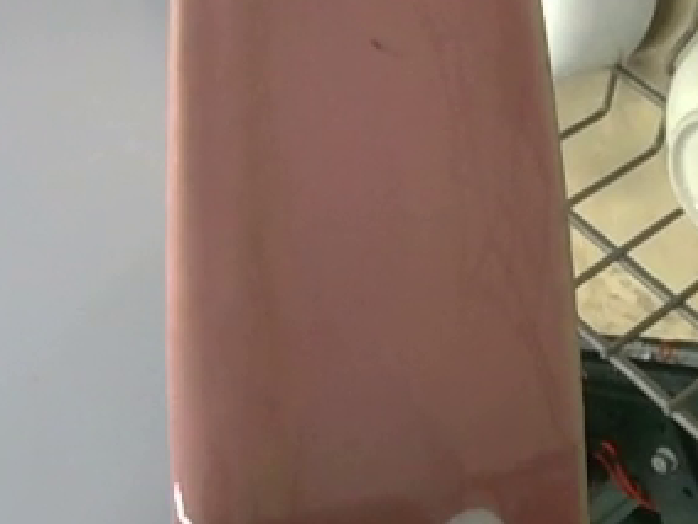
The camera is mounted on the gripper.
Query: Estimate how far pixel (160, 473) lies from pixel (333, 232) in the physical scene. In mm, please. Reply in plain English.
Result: The distance separating pixel (333, 232) and pixel (160, 473) is roughly 762 mm.
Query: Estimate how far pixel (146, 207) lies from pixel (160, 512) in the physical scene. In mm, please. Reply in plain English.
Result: The distance separating pixel (160, 512) and pixel (146, 207) is roughly 226 mm.
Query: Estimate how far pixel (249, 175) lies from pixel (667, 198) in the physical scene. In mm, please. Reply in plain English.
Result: The distance separating pixel (667, 198) and pixel (249, 175) is roughly 406 mm.
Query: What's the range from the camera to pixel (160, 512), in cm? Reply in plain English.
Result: The range from the camera to pixel (160, 512) is 80.2 cm.
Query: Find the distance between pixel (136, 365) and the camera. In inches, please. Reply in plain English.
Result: The distance from the camera to pixel (136, 365) is 31.3 in.
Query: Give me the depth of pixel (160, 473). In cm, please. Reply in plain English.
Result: The depth of pixel (160, 473) is 80.2 cm.
